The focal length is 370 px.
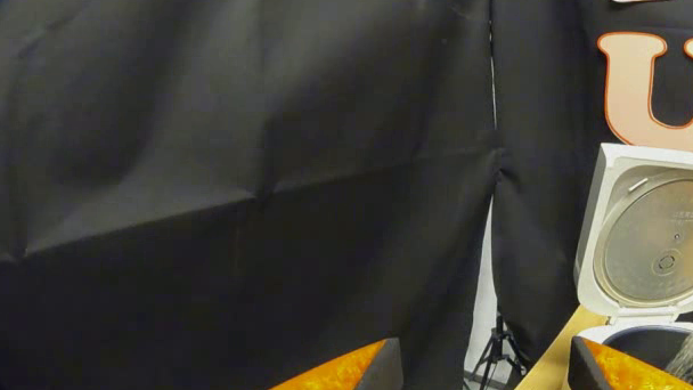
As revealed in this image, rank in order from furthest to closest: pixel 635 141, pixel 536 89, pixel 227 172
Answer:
pixel 536 89 → pixel 635 141 → pixel 227 172

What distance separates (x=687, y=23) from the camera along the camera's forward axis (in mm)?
422

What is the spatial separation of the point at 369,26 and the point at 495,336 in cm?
105.6

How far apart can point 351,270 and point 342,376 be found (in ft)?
1.75

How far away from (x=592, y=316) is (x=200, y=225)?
0.77 m

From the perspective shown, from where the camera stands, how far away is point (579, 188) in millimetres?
750

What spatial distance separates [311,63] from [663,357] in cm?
69.1

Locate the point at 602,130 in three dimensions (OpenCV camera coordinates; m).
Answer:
(0.578, -0.179, 0.678)

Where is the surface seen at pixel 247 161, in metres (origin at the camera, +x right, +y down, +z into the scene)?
(-0.134, -0.049, 0.475)

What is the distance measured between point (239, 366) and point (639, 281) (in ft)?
1.96

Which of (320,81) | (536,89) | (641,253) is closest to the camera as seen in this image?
(641,253)

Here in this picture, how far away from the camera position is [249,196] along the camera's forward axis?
19.05 inches

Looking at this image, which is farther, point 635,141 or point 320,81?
point 635,141

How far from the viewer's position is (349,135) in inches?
23.06

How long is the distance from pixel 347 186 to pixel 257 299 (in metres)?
0.25

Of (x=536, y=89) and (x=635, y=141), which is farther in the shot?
(x=536, y=89)

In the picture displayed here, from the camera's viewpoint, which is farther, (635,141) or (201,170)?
(635,141)

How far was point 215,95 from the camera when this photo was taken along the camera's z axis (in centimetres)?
43.2

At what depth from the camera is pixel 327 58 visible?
20.75 inches

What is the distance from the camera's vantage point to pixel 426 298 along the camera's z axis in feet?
2.62

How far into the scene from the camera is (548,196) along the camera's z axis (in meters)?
0.81

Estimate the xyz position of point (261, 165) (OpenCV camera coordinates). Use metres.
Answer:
(-0.118, -0.043, 0.490)

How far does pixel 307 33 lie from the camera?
0.50 metres
